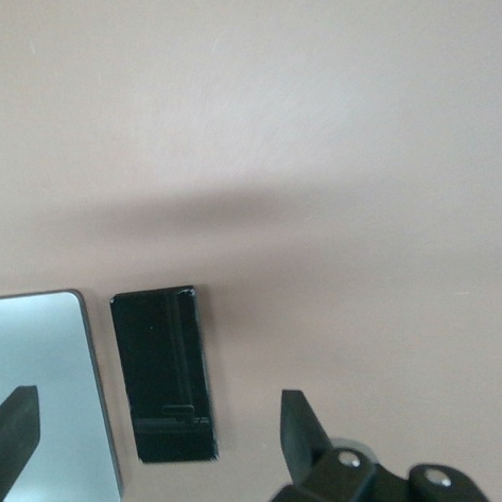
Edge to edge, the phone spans 69 mm.
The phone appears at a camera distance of 351 mm.
